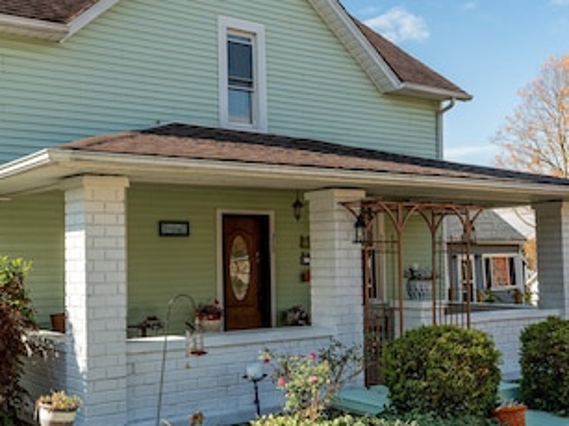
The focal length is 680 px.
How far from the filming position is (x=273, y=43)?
1242 centimetres

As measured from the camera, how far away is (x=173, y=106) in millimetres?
11110

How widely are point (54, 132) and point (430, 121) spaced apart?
8.38 metres

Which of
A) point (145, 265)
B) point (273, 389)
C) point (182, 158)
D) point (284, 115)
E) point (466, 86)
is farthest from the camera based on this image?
point (466, 86)

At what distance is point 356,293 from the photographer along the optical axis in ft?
31.2

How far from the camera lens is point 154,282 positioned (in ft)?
34.8

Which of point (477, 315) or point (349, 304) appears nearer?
point (349, 304)

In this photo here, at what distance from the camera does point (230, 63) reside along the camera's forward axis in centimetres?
1200

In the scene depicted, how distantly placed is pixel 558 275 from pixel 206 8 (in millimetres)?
7440

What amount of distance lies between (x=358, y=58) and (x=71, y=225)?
824 centimetres

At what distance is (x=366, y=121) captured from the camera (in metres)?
13.9

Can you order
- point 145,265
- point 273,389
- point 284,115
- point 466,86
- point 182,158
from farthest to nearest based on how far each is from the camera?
point 466,86 > point 284,115 > point 145,265 > point 273,389 > point 182,158

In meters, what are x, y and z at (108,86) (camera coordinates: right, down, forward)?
(-2.75, -2.00, 10.38)

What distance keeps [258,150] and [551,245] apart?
6.05 meters

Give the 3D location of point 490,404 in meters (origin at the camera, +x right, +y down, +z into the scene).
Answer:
(2.21, 2.11, 7.97)

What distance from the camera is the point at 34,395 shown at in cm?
784

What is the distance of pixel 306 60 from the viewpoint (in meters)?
12.9

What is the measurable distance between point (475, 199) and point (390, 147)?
2.11 metres

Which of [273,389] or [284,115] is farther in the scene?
[284,115]

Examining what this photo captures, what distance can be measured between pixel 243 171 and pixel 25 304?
2920 millimetres

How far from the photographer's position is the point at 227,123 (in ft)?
38.4

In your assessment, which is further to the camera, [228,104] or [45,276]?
[228,104]

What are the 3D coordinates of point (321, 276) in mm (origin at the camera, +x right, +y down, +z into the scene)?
(473, 871, 9504)
